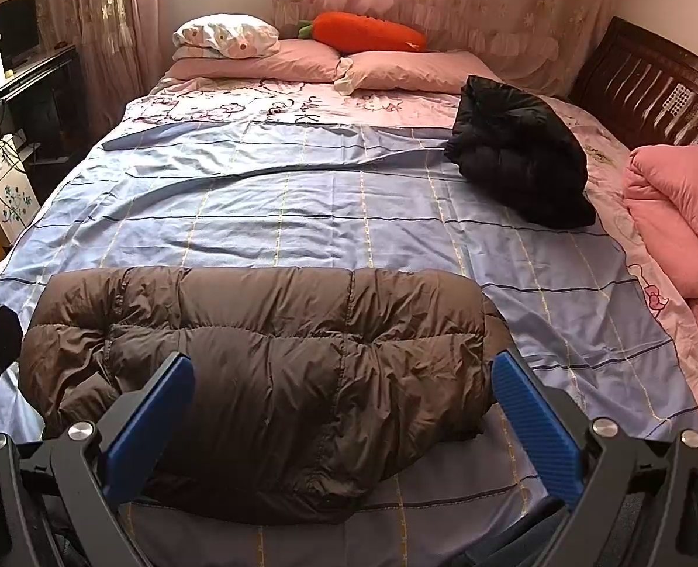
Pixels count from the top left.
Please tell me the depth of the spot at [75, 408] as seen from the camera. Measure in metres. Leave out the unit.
0.259
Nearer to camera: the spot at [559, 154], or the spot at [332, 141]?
spot at [559, 154]
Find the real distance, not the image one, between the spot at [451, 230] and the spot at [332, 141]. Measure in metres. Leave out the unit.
0.395
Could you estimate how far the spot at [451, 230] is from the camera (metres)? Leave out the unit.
0.664
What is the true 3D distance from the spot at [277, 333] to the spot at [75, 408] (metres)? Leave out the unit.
0.235
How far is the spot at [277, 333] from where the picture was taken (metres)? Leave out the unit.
0.374
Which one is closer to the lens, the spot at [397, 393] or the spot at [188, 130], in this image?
spot at [397, 393]
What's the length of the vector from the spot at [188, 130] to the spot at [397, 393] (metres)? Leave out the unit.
0.894
